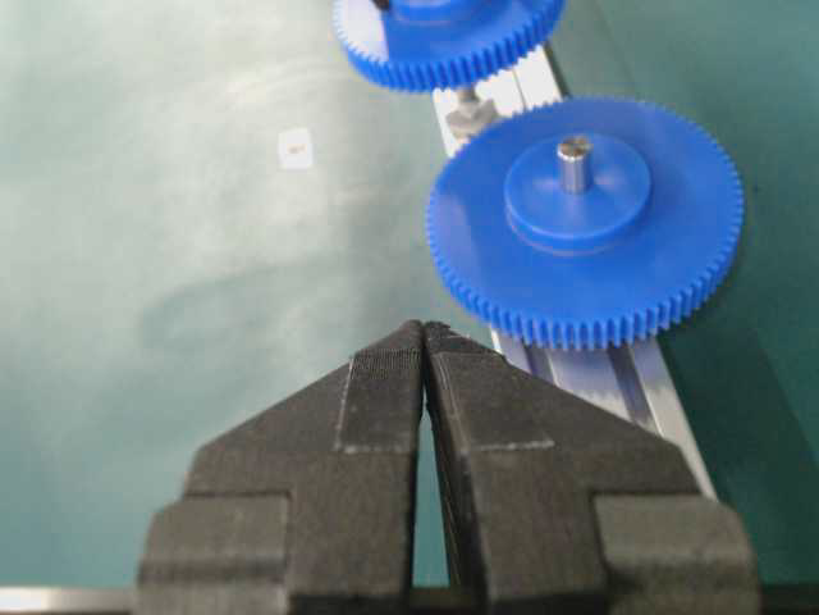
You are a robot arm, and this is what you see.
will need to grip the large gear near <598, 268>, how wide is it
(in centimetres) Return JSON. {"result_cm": 12.8}
